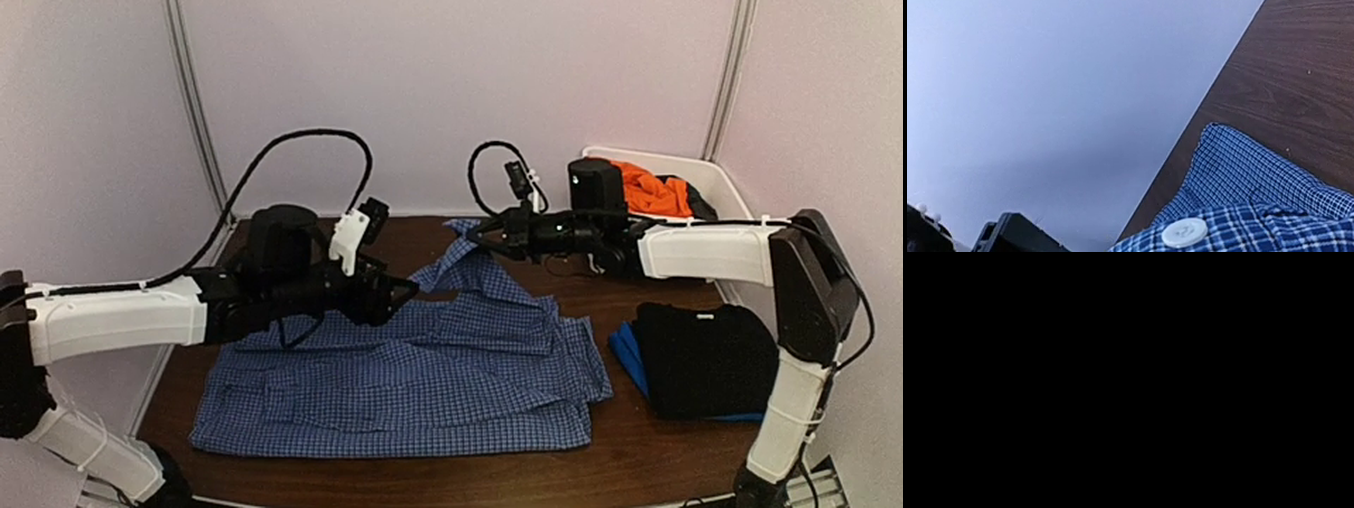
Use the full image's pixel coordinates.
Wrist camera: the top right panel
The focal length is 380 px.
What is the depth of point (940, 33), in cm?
53.6
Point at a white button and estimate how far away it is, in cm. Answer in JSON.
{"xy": [1186, 233], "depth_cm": 9.9}
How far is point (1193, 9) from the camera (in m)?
0.669
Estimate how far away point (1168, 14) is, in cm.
65.9
